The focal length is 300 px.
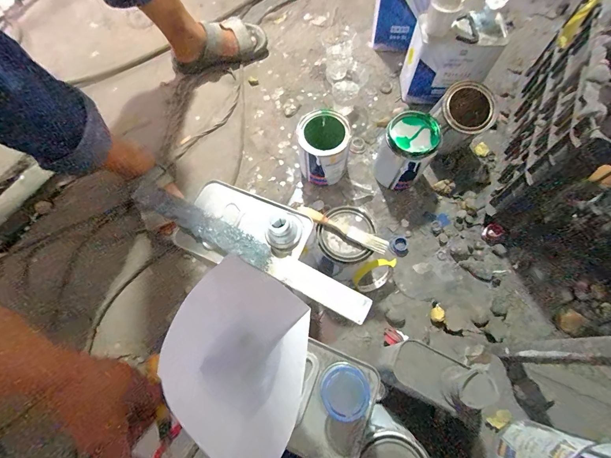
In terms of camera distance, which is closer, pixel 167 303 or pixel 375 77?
pixel 167 303

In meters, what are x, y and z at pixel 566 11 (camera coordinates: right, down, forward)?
(0.704, -0.586, 0.817)

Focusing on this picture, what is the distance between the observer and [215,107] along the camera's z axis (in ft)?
2.604

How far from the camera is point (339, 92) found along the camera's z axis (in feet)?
2.451

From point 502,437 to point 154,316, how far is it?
24.67 inches

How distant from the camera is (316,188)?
0.698 m

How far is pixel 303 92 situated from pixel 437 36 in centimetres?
33.1

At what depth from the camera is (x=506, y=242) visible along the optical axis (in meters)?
0.635

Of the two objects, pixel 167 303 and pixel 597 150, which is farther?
pixel 167 303

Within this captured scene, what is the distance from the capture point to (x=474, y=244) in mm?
641

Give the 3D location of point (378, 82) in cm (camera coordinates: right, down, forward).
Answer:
(19.5, -39.3, 81.4)

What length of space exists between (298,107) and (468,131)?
0.404 meters

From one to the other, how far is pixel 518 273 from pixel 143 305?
30.89 inches

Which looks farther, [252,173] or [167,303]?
[252,173]

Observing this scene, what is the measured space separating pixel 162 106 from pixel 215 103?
15.1 centimetres

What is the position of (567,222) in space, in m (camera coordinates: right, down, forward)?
(0.466, -0.012, 0.540)

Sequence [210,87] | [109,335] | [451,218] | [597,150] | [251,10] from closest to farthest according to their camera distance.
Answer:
[597,150] → [109,335] → [451,218] → [210,87] → [251,10]

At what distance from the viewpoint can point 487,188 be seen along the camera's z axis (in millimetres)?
675

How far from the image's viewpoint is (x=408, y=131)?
58.9cm

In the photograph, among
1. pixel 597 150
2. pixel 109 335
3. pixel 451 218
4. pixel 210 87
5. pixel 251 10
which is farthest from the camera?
pixel 251 10

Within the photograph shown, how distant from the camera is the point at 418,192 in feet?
2.313

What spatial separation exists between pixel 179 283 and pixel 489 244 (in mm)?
671

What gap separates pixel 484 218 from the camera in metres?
0.653
